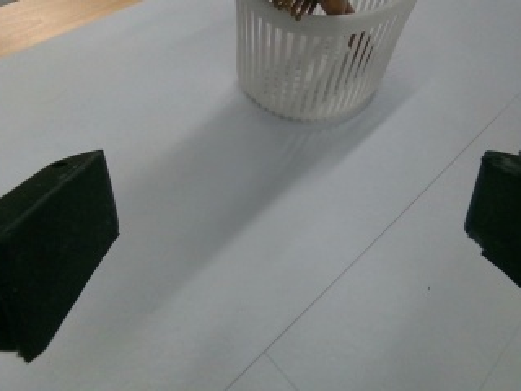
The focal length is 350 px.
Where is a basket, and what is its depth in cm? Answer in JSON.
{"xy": [323, 56], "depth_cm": 21.9}
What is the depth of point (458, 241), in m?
0.232
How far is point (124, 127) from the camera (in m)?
0.257
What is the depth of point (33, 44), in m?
0.318
